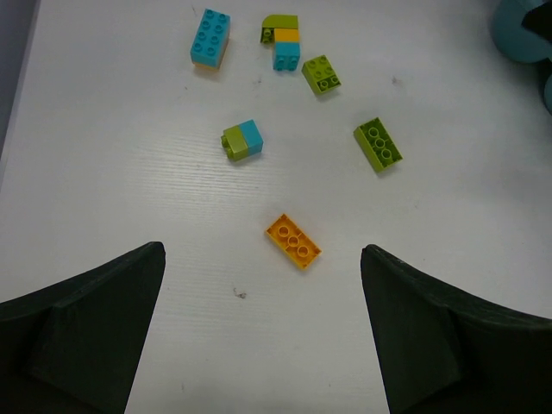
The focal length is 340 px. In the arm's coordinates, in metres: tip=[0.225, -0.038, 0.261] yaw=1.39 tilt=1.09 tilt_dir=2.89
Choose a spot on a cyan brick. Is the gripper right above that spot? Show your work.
Cyan brick: at (213, 32)
Spot straight below the gripper: (239, 270)
Gap right in the picture ≈ -0.041 m
Gap up in the picture ≈ 0.280 m
Picture right, in the arm's axes = (cos(yaw), sin(yaw)) = (cos(1.39), sin(1.39)) = (0.180, 0.984)
Picture up, in the arm's axes = (-sin(yaw), cos(yaw)) = (-0.984, 0.180)
Move = gap right × picture right + gap up × picture up = -0.041 × (0.180, 0.984) + 0.280 × (-0.984, 0.180) = (-0.283, 0.010) m
Target = tip + move = (0.225, -0.038) + (-0.283, 0.010) = (-0.058, -0.028) m
Distance to move = √((-0.283)² + 0.010²) = 0.283 m
Lined up (within 0.02 m)? 0.283 ≥ 0.02, so no
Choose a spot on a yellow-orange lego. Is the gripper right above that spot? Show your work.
Yellow-orange lego: at (285, 233)
Spot straight below the gripper: (239, 270)
Gap right in the picture ≈ 0.051 m
Gap up in the picture ≈ 0.043 m
Picture right, in the arm's axes = (cos(yaw), sin(yaw)) = (cos(1.39), sin(1.39)) = (0.180, 0.984)
Picture up, in the arm's axes = (-sin(yaw), cos(yaw)) = (-0.984, 0.180)
Move = gap right × picture right + gap up × picture up = 0.051 × (0.180, 0.984) + 0.043 × (-0.984, 0.180) = (-0.033, 0.058) m
Target = tip + move = (0.225, -0.038) + (-0.033, 0.058) = (0.192, 0.020) m
Distance to move = √((-0.033)² + 0.058²) = 0.067 m
Lined up (within 0.02 m)? 0.067 ≥ 0.02, so no
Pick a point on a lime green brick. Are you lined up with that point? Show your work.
Lime green brick: at (378, 147)
Spot straight below the gripper: (239, 270)
Gap right in the picture ≈ 0.167 m
Gap up in the picture ≈ 0.154 m
Picture right, in the arm's axes = (cos(yaw), sin(yaw)) = (cos(1.39), sin(1.39)) = (0.180, 0.984)
Picture up, in the arm's axes = (-sin(yaw), cos(yaw)) = (-0.984, 0.180)
Move = gap right × picture right + gap up × picture up = 0.167 × (0.180, 0.984) + 0.154 × (-0.984, 0.180) = (-0.121, 0.192) m
Target = tip + move = (0.225, -0.038) + (-0.121, 0.192) = (0.104, 0.154) m
Distance to move = √((-0.121)² + 0.192²) = 0.227 m
Lined up (within 0.02 m)? 0.227 ≥ 0.02, so no
